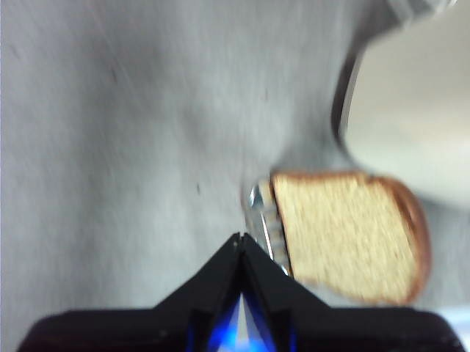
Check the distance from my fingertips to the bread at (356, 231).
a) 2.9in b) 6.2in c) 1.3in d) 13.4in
b)

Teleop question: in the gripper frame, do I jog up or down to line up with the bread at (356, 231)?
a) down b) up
a)

